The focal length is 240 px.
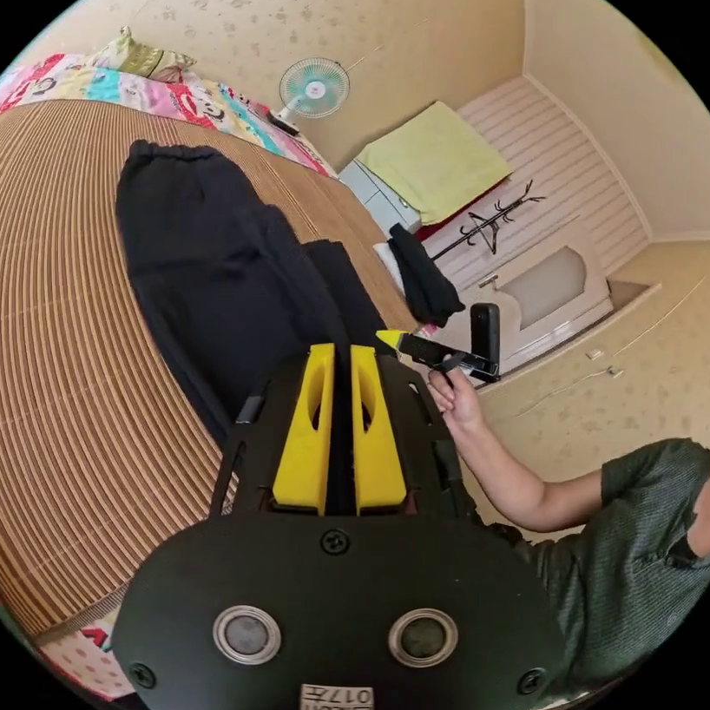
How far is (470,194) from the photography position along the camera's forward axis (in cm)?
178.3

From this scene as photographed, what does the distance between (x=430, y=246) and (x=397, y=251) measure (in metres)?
1.542

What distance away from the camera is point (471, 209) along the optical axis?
6.523ft

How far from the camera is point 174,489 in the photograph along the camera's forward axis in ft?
0.558

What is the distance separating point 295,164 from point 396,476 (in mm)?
1188

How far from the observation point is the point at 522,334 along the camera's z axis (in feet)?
7.408

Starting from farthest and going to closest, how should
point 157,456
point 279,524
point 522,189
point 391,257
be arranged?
point 522,189 → point 391,257 → point 157,456 → point 279,524

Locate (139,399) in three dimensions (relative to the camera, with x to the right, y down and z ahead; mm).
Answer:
(-212, 45, 182)

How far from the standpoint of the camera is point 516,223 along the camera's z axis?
1872 mm

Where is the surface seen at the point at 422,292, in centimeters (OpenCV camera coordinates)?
(27.9, -25.5, 97.7)

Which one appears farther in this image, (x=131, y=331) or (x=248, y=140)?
(x=248, y=140)

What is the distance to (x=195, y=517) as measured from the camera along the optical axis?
0.171 meters

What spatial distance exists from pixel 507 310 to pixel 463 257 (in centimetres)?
70.1

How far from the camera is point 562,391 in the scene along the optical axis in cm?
116.3

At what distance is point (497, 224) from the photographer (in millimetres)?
1954

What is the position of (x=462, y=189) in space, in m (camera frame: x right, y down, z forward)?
(0.965, -1.460, 1.779)

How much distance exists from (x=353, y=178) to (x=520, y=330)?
2254 mm

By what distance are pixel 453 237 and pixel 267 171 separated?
2.068m

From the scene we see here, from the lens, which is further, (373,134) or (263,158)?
(373,134)

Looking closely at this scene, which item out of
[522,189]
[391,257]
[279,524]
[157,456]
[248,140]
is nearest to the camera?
[279,524]

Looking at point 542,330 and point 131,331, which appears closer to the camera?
point 131,331

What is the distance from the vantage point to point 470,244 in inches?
84.48

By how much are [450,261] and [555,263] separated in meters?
1.107
